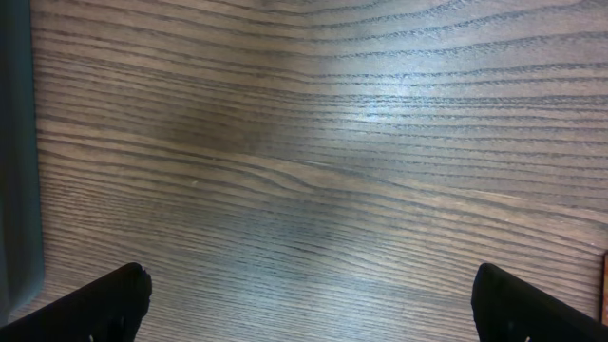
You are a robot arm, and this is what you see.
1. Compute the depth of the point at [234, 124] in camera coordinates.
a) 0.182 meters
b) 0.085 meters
a
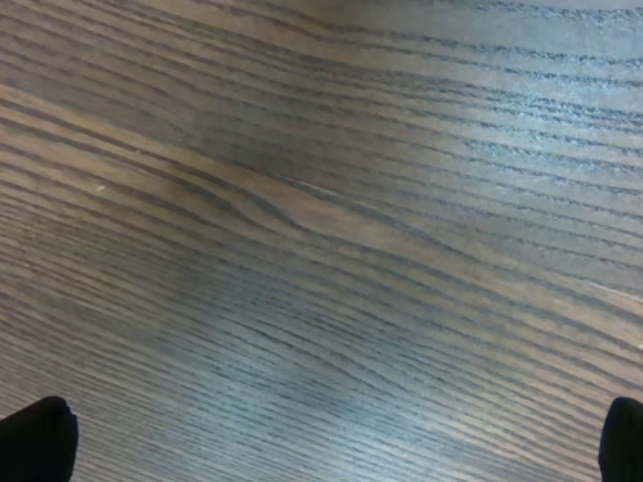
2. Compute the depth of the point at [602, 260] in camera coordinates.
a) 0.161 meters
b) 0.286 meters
a
